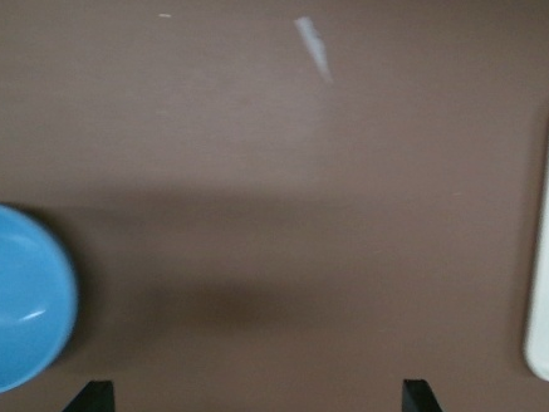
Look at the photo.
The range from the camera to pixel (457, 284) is 16.5 inches.
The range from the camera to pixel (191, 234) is 15.2 inches.
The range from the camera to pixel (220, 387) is 15.9 inches.
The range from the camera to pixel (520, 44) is 15.7 inches.
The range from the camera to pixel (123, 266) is 15.1 inches.
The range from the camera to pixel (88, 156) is 14.5 inches.
